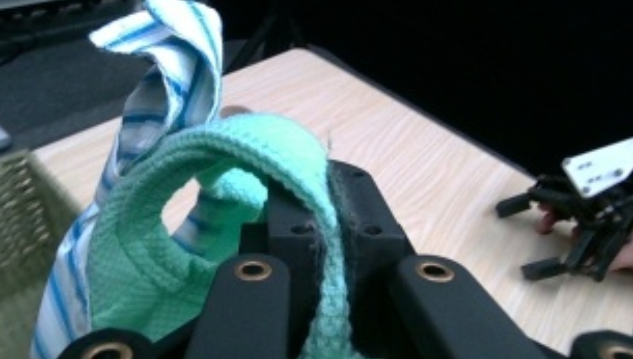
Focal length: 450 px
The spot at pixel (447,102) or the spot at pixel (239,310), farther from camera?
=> spot at pixel (447,102)
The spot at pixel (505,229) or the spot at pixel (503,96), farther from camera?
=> spot at pixel (503,96)
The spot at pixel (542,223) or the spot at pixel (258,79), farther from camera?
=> spot at pixel (258,79)
